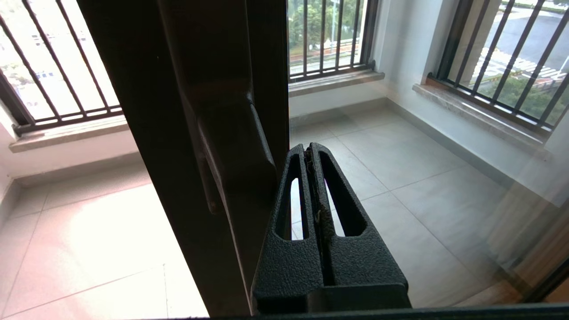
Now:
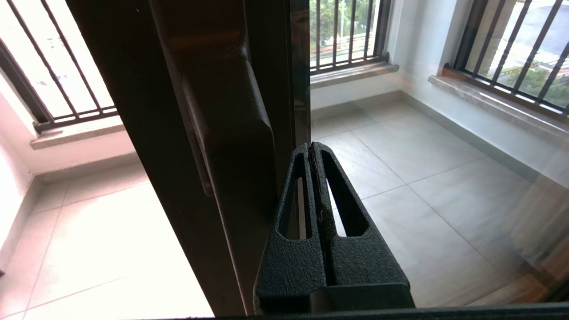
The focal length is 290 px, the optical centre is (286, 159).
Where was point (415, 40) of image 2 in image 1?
[400, 49]
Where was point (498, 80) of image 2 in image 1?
[479, 90]
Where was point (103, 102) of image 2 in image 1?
[87, 105]
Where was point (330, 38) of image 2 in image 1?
[319, 43]
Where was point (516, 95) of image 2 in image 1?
[495, 105]
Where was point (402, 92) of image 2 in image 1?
[388, 99]
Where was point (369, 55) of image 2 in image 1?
[355, 62]
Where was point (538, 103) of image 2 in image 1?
[514, 113]
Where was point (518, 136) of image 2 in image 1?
[496, 145]
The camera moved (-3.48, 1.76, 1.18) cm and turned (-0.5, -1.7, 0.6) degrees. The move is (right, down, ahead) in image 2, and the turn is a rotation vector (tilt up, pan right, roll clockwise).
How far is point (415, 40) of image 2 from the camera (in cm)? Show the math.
Match in image 1: (400, 49)
Lens distortion: small
Without the rotation = (400, 49) rotated by (0.5, 1.7, -0.6) degrees = (409, 43)
Shift in x = 409 - 415 = -6 px, too small to triangulate
Depth by eye ~ 185.8 cm
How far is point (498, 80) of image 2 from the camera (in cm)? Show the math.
Match in image 1: (479, 90)
Lens distortion: small
Without the rotation = (479, 90) rotated by (0.5, 1.7, -0.6) degrees = (491, 84)
Shift in x = 491 - 498 = -7 px, too small to triangulate
Depth by eye ~ 155.0 cm
